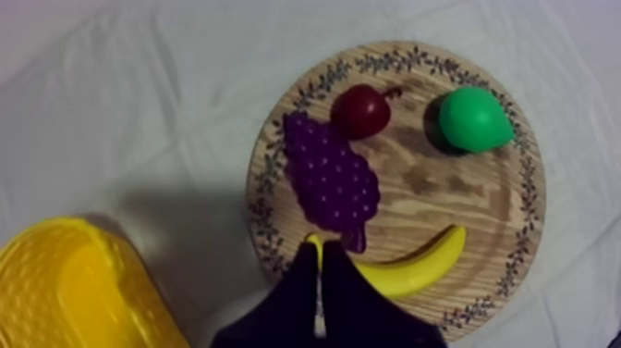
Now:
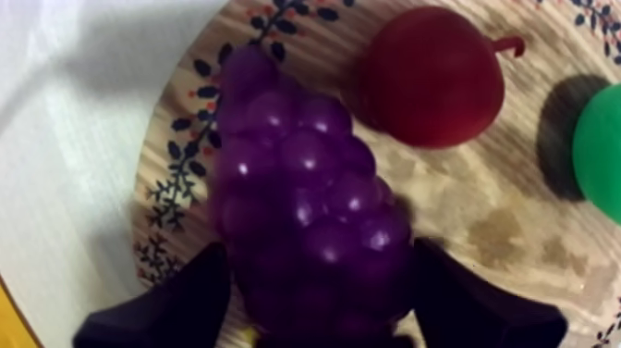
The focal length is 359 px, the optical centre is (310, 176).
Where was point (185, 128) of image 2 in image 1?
[271, 148]
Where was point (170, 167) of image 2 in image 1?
[266, 165]
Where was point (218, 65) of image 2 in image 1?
[282, 121]
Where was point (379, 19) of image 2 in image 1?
[340, 95]
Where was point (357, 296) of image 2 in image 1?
[349, 178]
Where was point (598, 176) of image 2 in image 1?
[448, 131]
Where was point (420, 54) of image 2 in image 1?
[355, 101]
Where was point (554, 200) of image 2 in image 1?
[445, 157]
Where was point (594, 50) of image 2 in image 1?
[444, 82]
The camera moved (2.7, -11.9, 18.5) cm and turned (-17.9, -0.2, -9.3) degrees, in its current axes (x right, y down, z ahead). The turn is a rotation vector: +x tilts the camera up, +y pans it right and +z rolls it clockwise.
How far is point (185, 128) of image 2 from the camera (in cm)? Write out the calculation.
Match in image 1: (271, 148)
Lens distortion: too large to triangulate
Estimated depth: about 13.7 cm
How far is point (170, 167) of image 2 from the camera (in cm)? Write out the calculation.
Match in image 1: (266, 165)
Lens distortion: too large to triangulate
Estimated depth: about 14.0 cm
